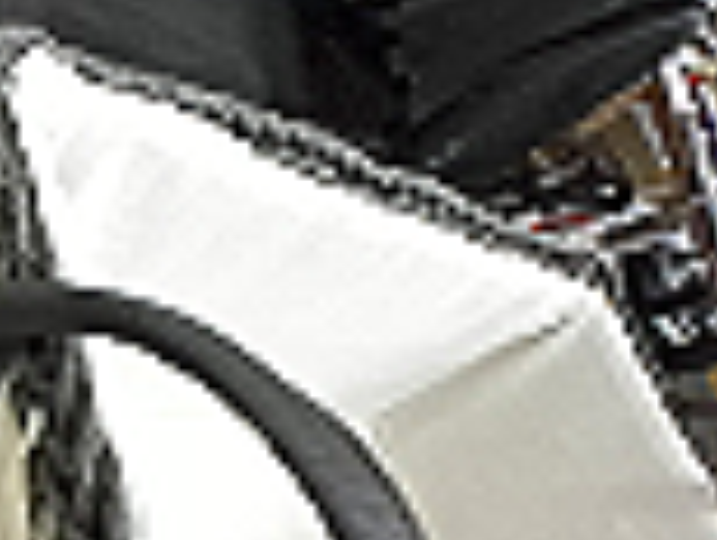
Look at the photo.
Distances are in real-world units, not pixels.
- point-to-point distance pixel x=339, y=32–pixel x=442, y=79: 0.84m.
- line length pixel x=581, y=526 to pixel x=265, y=97: 1.76m.
- depth of pixel x=581, y=526: 0.45m.
- Distance (pixel x=284, y=13, pixel x=470, y=88): 0.78m.
- camera proximity pixel x=218, y=293 vs pixel x=265, y=97: Pixel x=218, y=293.
